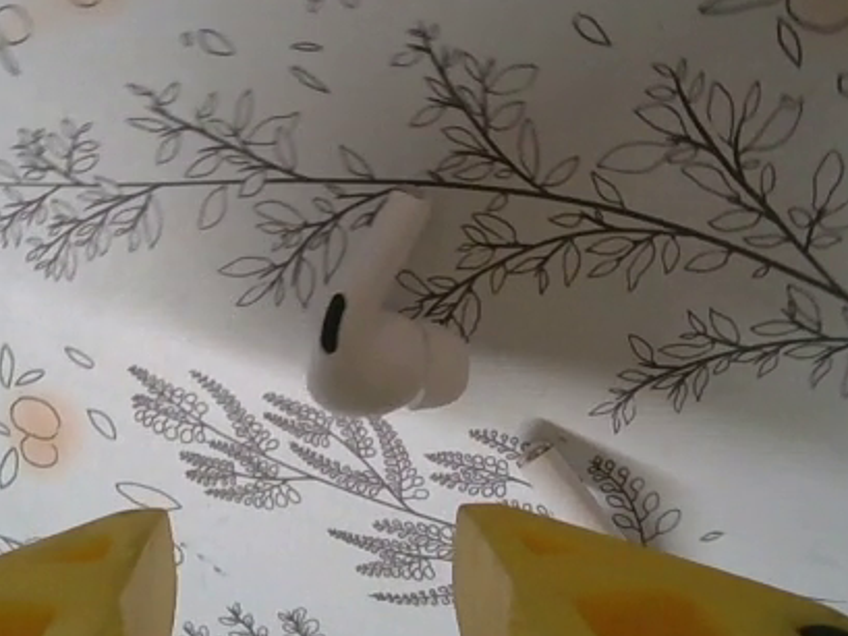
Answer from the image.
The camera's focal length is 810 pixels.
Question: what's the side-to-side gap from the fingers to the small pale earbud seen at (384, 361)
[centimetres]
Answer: From here, 1.0 cm to the right.

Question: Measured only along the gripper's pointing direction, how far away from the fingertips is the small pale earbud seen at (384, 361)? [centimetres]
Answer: That'd be 2.5 cm.

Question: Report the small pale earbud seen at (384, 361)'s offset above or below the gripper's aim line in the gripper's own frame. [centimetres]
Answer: Go 0.8 cm up.

